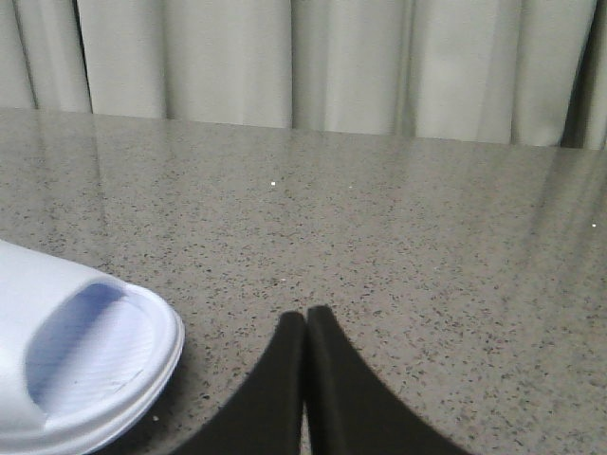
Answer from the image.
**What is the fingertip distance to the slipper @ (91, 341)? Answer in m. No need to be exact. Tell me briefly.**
The slipper @ (91, 341) lies roughly 0.13 metres from the fingertips.

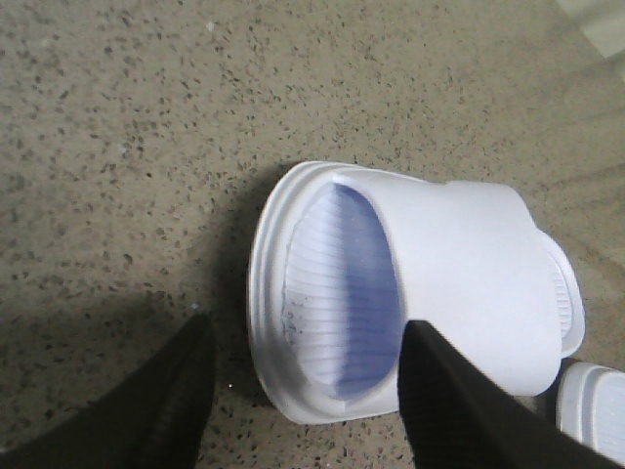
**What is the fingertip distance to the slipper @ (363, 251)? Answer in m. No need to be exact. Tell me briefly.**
The slipper @ (363, 251) lies roughly 0.07 metres from the fingertips.

